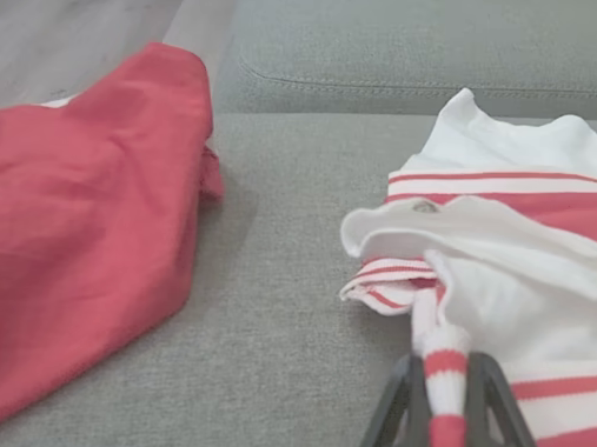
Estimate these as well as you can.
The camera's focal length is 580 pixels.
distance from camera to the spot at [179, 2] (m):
1.91
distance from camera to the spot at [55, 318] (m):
0.21
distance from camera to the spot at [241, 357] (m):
0.20
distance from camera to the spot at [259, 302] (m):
0.22
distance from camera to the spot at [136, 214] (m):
0.23
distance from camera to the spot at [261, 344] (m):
0.20
